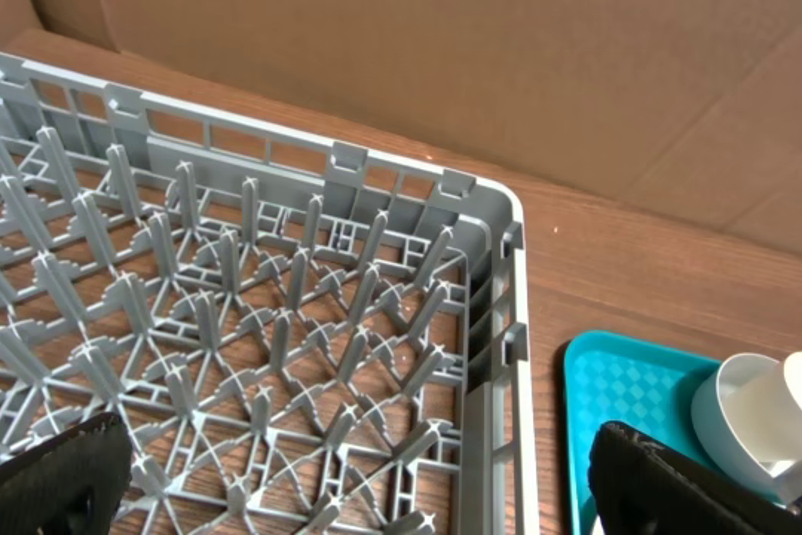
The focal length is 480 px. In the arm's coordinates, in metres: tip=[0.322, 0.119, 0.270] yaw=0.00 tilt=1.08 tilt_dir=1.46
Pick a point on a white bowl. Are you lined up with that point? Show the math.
White bowl: at (752, 473)
Where the gripper would land if lowered straight down: below the picture
Offset right in the picture: about 0.365 m
Offset up in the picture: about 0.061 m
Picture right, in the arm's axes = (cos(yaw), sin(yaw)) = (cos(0.00), sin(0.00)) = (1.000, 0.000)
Picture up, in the arm's axes = (-sin(yaw), cos(yaw)) = (0.000, 1.000)
Move = offset right * picture right + offset up * picture up = 0.365 * (1.000, 0.000) + 0.061 * (0.000, 1.000) = (0.365, 0.061) m
Target = tip + move = (0.322, 0.119) + (0.365, 0.061) = (0.687, 0.180) m
Distance to move = sqrt(0.365^2 + 0.061^2) = 0.370 m
Lined up (within 0.02 m)? 0.370 >= 0.02, so no
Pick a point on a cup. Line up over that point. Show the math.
Cup: at (781, 406)
Where the gripper would land if lowered straight down: below the picture
Offset right in the picture: about 0.370 m
Offset up in the picture: about 0.101 m
Picture right, in the arm's axes = (cos(yaw), sin(yaw)) = (cos(0.00), sin(0.00)) = (1.000, 0.000)
Picture up, in the arm's axes = (-sin(yaw), cos(yaw)) = (0.000, 1.000)
Move = offset right * picture right + offset up * picture up = 0.370 * (1.000, 0.000) + 0.101 * (0.000, 1.000) = (0.370, 0.101) m
Target = tip + move = (0.322, 0.119) + (0.370, 0.101) = (0.692, 0.220) m
Distance to move = sqrt(0.370^2 + 0.101^2) = 0.384 m
Lined up before moving (within 0.02 m)? 0.384 >= 0.02, so no
